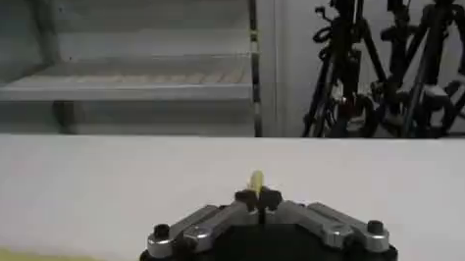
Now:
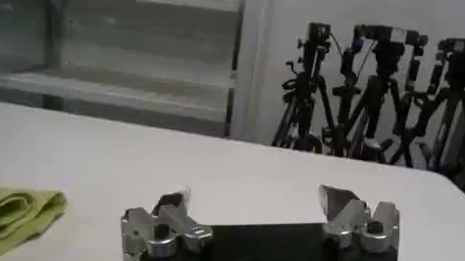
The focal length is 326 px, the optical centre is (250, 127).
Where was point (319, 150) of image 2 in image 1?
[369, 112]
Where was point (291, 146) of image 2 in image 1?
[335, 113]
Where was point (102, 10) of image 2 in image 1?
out of view
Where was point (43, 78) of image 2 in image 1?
[43, 82]
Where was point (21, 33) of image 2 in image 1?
[9, 35]
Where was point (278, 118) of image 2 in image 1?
[313, 79]
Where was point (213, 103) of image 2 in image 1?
[235, 75]
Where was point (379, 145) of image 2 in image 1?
[443, 91]
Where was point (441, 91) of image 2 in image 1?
out of view
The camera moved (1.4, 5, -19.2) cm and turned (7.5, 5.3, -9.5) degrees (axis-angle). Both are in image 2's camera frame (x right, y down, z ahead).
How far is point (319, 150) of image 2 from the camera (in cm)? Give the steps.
In image 1: (369, 112)
Lens distortion: small
Corrected for the turn = (369, 112) rotated by (-7.5, -5.3, 9.5) degrees = (334, 171)
Disparity in y = 171 - 150 = 21 px
Pixels from centre = 171 - 127 = 44 px
Depth = (focal length * move down - pixels from centre * move ahead) / disparity = (326 * 5 - 44 * (-19.2)) / 21 = (1630 - (-844.8)) / 21 = 2474.8 / 21 = 117.8 cm
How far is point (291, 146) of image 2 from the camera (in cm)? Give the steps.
In image 1: (335, 113)
Lens distortion: small
Corrected for the turn = (335, 113) rotated by (-7.5, -5.3, 9.5) degrees = (302, 167)
Disparity in y = 167 - 146 = 21 px
Pixels from centre = 167 - 127 = 40 px
Depth = (focal length * move down - pixels from centre * move ahead) / disparity = (326 * 5 - 40 * (-19.2)) / 21 = (1630 - (-768)) / 21 = 2398 / 21 = 114.2 cm
